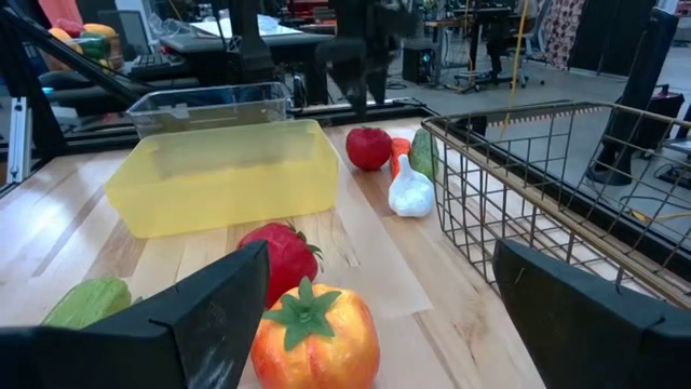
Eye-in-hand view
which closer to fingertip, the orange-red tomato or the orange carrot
the orange-red tomato
